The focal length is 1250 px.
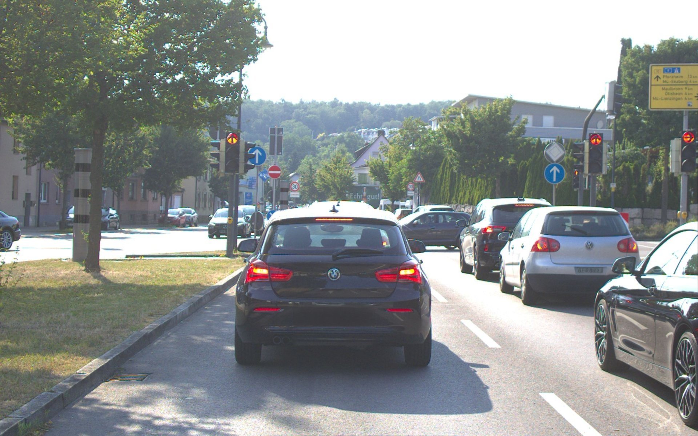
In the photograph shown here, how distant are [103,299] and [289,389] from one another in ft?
25.7

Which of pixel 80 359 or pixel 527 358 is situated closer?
pixel 80 359

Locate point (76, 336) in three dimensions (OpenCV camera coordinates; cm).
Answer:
(-267, 121, 1234)

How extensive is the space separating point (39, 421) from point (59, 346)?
3.84 meters

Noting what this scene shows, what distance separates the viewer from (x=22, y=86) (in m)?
12.3

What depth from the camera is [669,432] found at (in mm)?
8386

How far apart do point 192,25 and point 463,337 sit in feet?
30.5

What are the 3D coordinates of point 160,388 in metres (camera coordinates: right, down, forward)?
(-1.50, 1.40, 10.01)

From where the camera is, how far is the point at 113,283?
2071 cm

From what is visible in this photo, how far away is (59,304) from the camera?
1643 cm

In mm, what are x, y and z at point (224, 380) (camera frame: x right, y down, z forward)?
(-1025, 1392, 10455)

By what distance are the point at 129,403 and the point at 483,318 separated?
8.07 m

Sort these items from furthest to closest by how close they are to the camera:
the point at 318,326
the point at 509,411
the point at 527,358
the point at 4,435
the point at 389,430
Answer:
the point at 527,358
the point at 318,326
the point at 509,411
the point at 389,430
the point at 4,435

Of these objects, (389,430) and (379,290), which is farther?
(379,290)

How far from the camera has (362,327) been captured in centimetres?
1046

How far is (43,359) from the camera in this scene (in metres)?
10.6

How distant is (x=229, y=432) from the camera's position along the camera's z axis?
8137 millimetres

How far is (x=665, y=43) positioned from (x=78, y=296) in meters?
47.2

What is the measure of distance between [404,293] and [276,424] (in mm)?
2462

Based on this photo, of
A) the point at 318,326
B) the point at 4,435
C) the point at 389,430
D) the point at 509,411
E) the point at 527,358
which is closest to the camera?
the point at 4,435

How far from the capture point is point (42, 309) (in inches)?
612

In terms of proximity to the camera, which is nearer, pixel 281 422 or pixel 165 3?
pixel 281 422

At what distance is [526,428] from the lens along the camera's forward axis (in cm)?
844
